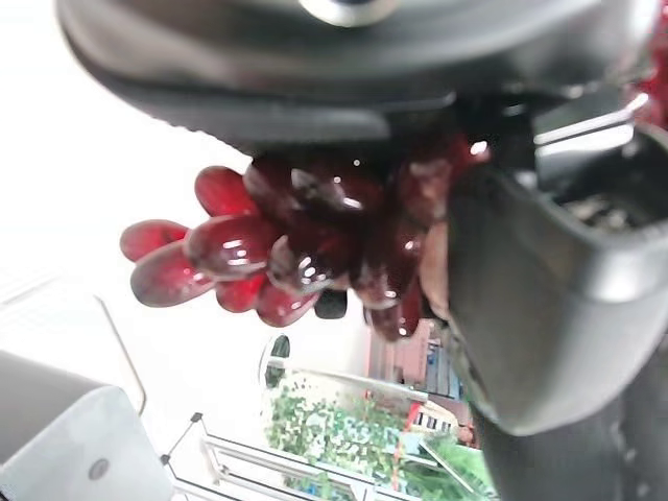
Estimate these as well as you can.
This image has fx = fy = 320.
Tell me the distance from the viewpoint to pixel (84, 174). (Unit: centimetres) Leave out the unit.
69.4

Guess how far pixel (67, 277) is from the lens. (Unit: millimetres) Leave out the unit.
689

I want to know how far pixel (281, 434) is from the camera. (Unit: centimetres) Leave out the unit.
168.2

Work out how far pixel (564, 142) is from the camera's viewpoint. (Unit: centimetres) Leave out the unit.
5.4

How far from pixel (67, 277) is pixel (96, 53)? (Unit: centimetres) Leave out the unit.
86.0

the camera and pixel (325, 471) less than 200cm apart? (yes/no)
yes

